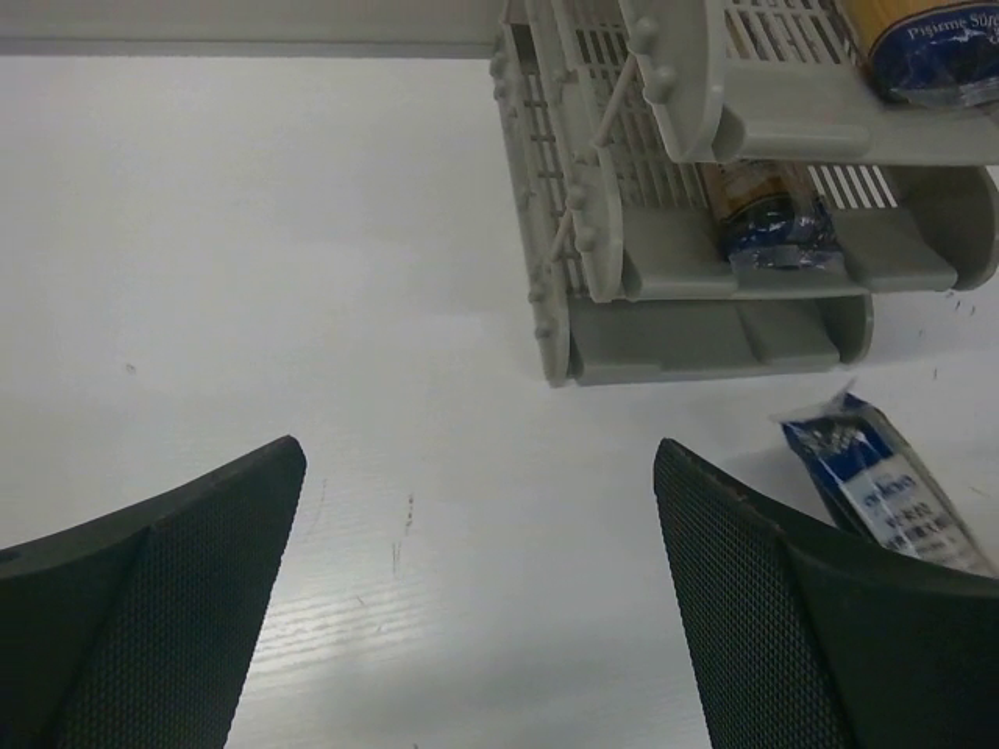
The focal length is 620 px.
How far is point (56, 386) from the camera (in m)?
0.373
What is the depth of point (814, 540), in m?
0.085
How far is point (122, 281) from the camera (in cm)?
41.0
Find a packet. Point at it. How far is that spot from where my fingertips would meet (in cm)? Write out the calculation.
Where the fingertips would meet: pixel (474, 448), depth ≈ 14.9 cm
Packet: pixel (768, 209), depth ≈ 32.8 cm
Forward = object depth - fingertip depth = 32.8 - 14.9 = 17.9 cm
Right of the fingertips ≈ 15.1 cm
Down from the fingertips ≈ -10.8 cm
Distance = √(forward² + right² + down²) = √(17.9² + 15.1² + (-10.8)²) = 25.8 cm
